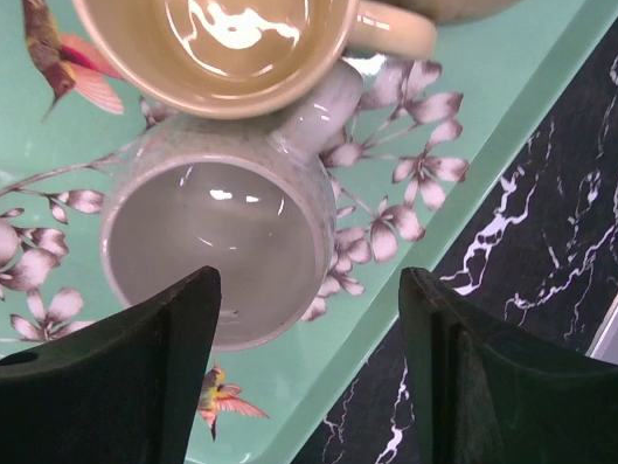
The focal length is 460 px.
[INFO] point <333, 222> depth from viewpoint (mm): 200
[INFO] Distance (the green tray located at <532, 66>, the off-white cup located at <210, 230>) (mm): 194
[INFO] the green tray located at <532, 66> depth from viewpoint (mm): 236
